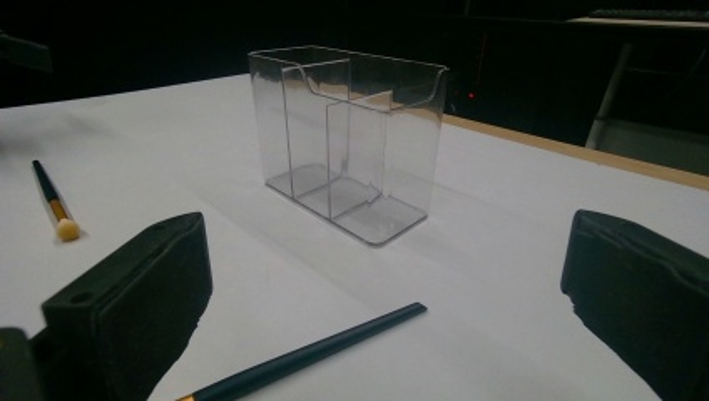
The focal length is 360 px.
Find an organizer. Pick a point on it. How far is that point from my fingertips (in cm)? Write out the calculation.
Where the fingertips would meet: pixel (382, 221), depth ≈ 11.2 cm
Organizer: pixel (351, 142), depth ≈ 20.5 cm
Ahead = object depth - fingertip depth = 20.5 - 11.2 = 9.3 cm
Right of the fingertips ≈ -1.0 cm
Down from the fingertips ≈ -3.9 cm
Distance = sqrt(ahead^2 + right^2 + down^2) = sqrt(9.3^2 + (-1.0)^2 + (-3.9)^2) = 10.1 cm
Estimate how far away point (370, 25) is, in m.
1.53
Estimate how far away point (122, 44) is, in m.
1.04
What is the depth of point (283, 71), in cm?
22.4
